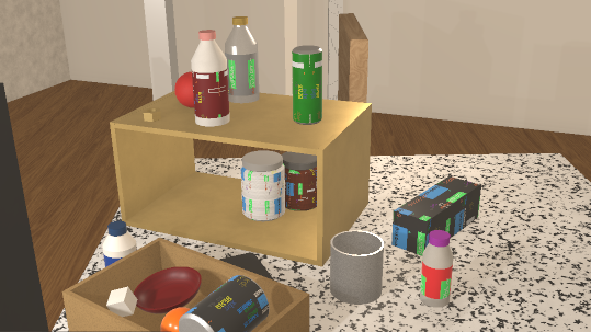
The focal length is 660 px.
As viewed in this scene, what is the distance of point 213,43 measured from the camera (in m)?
1.15

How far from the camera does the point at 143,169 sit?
1.33 meters

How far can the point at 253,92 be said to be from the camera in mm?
1321

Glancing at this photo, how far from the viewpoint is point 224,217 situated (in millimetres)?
1306

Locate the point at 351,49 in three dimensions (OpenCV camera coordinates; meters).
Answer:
(0.184, -0.386, 2.208)

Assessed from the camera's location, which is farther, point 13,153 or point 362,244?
point 13,153

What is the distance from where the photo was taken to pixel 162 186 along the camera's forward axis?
1.40 m

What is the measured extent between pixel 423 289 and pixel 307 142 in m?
0.30

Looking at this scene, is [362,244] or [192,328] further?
[362,244]

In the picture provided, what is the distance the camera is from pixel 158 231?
4.169ft

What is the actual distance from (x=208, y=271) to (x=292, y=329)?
0.618ft

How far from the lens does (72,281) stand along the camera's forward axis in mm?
2408

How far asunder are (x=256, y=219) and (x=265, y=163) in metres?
0.12

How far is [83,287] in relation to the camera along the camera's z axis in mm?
966

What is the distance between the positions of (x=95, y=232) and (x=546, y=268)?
2061mm

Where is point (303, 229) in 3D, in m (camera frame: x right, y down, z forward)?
(0.014, 0.121, 1.257)

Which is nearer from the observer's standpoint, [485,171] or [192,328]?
[192,328]

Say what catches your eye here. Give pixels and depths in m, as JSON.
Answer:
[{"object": "can", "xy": [307, 84], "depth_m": 1.155}, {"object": "mug", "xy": [356, 271], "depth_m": 1.022}, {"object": "bottle", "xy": [436, 270], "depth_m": 1.014}]
